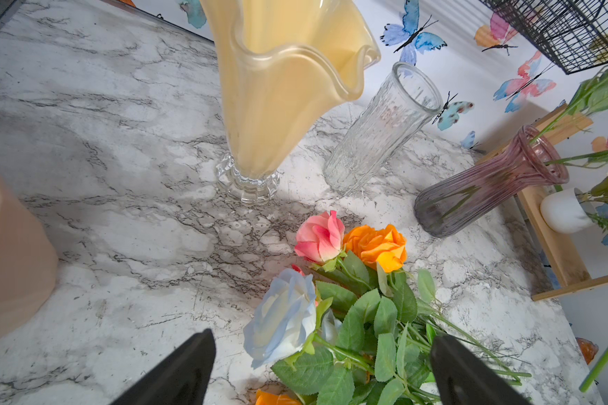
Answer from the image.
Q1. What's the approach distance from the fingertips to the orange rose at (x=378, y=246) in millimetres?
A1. 175 millimeters.

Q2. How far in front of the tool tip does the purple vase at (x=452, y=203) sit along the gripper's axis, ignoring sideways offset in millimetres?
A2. 313 millimeters.

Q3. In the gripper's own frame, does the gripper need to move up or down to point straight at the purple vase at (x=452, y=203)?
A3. Down.

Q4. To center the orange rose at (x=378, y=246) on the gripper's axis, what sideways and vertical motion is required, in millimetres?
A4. 69 millimeters to the right, 76 millimeters down.

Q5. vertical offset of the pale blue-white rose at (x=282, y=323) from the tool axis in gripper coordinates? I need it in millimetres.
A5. 67 millimeters down.

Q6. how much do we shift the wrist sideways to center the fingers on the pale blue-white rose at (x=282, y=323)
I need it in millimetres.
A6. 31 millimeters to the left.

